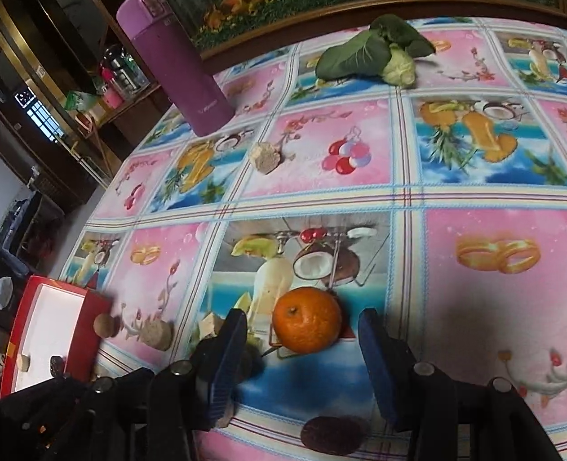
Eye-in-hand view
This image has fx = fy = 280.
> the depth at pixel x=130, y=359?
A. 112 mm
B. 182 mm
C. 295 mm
B.
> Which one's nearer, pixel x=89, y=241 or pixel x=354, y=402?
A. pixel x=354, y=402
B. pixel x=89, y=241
A.
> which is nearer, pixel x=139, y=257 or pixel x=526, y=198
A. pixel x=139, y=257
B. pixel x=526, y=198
B.
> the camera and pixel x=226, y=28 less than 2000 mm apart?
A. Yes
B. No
A.
